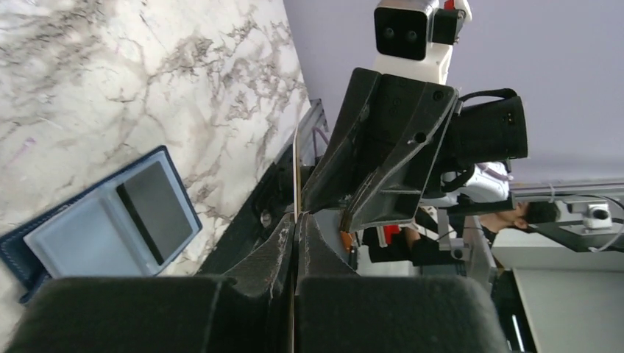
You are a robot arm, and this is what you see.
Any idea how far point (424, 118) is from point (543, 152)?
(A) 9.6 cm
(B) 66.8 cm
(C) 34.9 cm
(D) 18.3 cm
B
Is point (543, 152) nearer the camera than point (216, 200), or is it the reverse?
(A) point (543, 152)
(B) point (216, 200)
B
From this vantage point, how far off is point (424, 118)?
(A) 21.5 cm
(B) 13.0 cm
A
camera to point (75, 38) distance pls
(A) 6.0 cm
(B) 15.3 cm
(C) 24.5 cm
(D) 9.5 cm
C
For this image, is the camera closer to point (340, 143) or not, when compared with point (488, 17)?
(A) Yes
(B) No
A
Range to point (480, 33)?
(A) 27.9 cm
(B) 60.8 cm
B
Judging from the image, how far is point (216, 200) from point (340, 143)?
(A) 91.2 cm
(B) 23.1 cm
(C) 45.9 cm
B
